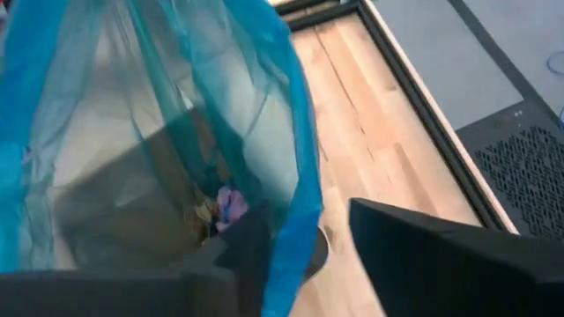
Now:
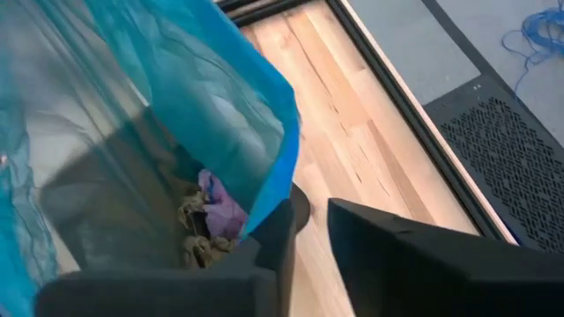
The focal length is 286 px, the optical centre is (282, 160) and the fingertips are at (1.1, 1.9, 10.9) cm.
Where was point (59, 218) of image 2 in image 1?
[69, 224]
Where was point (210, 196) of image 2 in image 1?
[225, 217]
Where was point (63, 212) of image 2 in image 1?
[74, 219]
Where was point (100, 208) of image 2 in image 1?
[113, 219]
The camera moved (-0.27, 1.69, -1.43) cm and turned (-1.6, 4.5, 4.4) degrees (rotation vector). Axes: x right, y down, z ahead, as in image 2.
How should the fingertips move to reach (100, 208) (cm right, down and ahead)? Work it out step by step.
Match in image 1: (113, 219)
Lens distortion: small
Without the rotation = (113, 219) rotated by (1.6, -4.5, -4.4) degrees = (87, 228)
Parallax in y = 228 - 208 = 20 px
Pixels from centre = 228 - 160 = 68 px
Depth = (focal length · move down - pixels from centre · move ahead) / parallax = (286 · 1.69 - 68 · (-1.43)) / 20 = (483.34 - (-97.24)) / 20 = 580.58 / 20 = 29.0 cm
Right of the camera ≈ -18.8 cm
Down from the camera ≈ 4.9 cm
From the fingertips = (right, down, depth) - fingertips = (-18.8, 4.9, 29.0) - (1.1, 1.9, 10.9) = (-19.9, 3.0, 18.1) cm
Between the fingers? no
